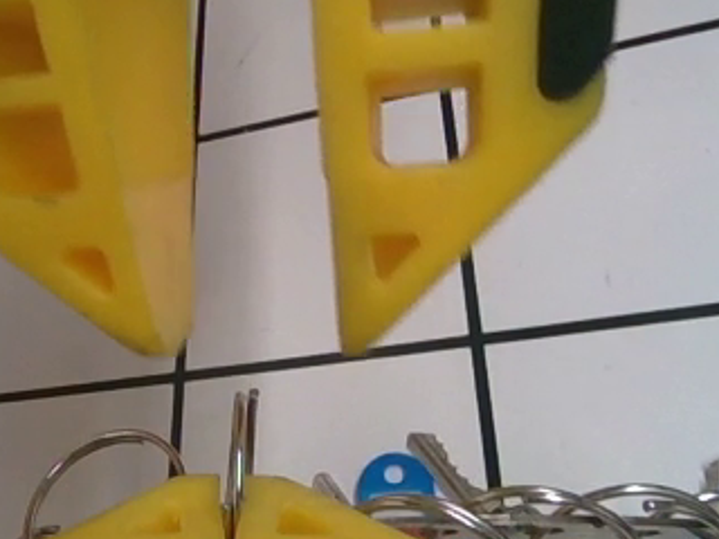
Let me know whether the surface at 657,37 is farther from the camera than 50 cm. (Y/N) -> N.
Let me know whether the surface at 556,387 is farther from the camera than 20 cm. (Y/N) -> Y.
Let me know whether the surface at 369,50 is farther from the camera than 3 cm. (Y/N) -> Y.
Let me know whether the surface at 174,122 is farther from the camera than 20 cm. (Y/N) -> N.
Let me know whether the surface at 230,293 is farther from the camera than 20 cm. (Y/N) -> Y.
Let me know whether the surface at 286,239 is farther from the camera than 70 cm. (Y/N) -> N.
